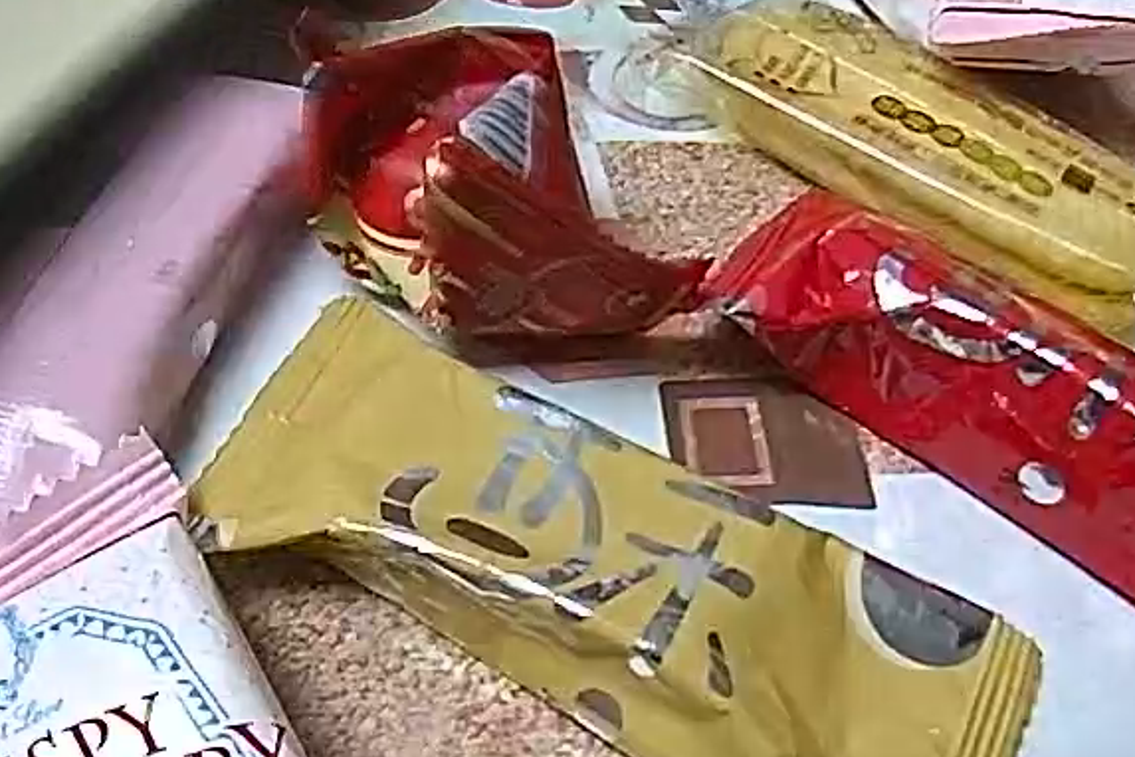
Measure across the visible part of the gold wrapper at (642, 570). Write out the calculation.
Actual size ≈ 2.7 cm
Edges: (564, 710), (696, 477)
Apparent size = √((696 − 564)² + (710 − 477)²) = 268 px
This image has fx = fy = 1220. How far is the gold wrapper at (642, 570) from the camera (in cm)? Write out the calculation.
Distance = focal length × actual size ÷ apparent size = 1220 × 2.7 ÷ 268 = 12.3 cm
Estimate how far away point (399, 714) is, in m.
0.122
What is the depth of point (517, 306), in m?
0.136
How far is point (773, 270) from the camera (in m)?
0.135
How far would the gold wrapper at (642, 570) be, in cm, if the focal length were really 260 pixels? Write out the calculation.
Distance = focal length × actual size ÷ apparent size = 260 × 2.7 ÷ 268 = 2.6 cm
